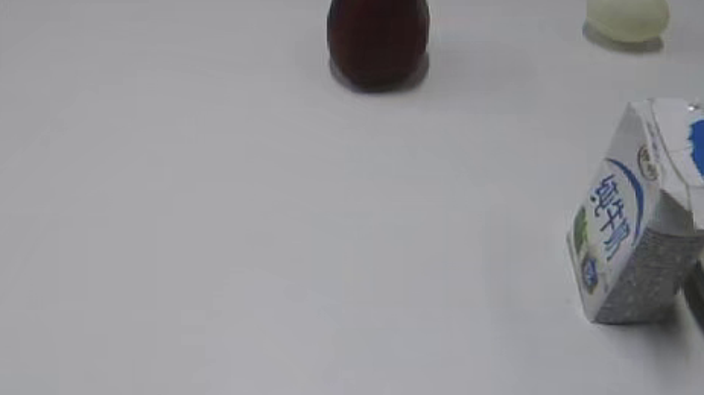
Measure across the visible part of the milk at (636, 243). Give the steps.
Real size ≈ 12.6 cm
Edge pixels: (598, 323), (702, 108)
Apparent size = √((702 − 598)² + (323 − 108)²) = 239 px
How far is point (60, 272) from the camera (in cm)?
41.6
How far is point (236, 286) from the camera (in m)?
0.419
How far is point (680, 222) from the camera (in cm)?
34.8
